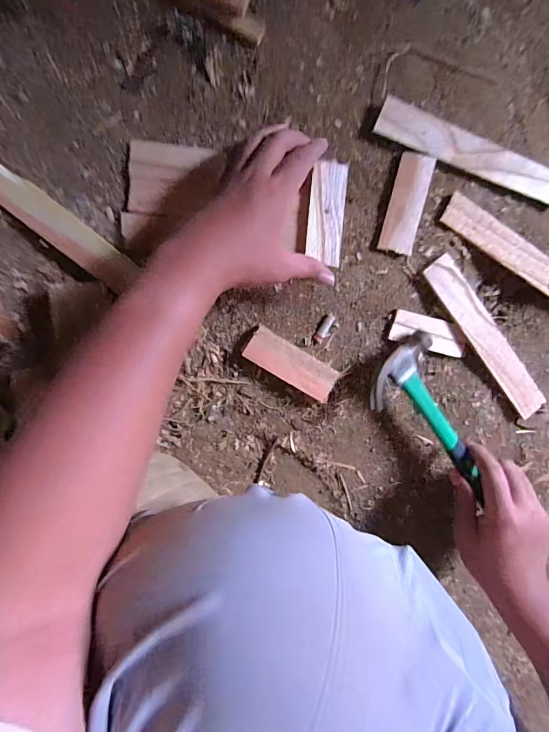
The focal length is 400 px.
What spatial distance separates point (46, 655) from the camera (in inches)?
8.24

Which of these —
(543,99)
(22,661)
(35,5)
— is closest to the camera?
(22,661)

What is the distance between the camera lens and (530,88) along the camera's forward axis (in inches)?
16.22

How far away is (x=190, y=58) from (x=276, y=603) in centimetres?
47.4

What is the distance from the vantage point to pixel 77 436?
24.9cm

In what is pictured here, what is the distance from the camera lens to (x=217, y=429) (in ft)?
1.461

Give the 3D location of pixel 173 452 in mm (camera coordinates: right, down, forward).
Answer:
(-108, 94, 439)

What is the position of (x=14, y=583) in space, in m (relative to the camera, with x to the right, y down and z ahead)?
(-0.133, 0.112, 0.213)

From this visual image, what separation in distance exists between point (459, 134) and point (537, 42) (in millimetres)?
127

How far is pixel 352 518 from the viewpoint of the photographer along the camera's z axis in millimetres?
476

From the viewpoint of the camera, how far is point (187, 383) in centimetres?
43.4

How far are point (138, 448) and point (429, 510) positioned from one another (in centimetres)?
36.5

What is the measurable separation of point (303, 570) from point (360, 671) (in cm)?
6.1

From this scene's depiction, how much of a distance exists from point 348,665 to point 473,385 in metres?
0.331

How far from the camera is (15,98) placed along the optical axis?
1.262 ft

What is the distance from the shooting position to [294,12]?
0.394 metres

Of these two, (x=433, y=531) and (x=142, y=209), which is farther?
(x=433, y=531)

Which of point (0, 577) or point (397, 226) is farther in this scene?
point (397, 226)

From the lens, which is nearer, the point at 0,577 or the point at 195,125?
the point at 0,577

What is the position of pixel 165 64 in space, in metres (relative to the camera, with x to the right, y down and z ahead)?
(-0.104, -0.290, 0.392)

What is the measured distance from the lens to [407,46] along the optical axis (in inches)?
15.88

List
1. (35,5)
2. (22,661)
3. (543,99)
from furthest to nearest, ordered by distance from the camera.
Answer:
(543,99), (35,5), (22,661)

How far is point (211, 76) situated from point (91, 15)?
4.58 inches
